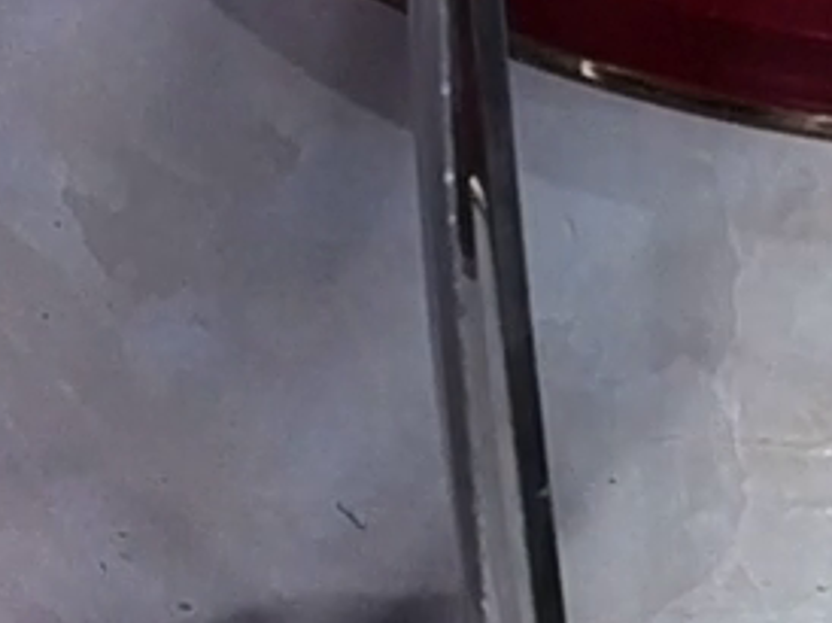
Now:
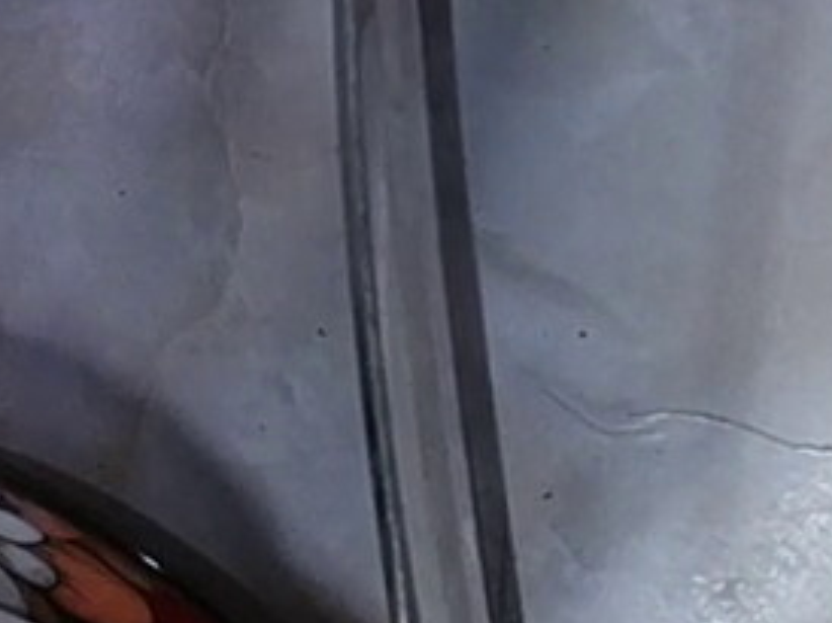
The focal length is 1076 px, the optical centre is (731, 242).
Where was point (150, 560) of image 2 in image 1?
out of view
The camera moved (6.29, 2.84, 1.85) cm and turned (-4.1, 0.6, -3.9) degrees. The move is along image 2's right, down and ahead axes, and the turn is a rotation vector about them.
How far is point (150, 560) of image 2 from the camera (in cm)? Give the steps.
Match in image 1: out of view, so can't triangulate
Estimated depth ≈ 12.3 cm
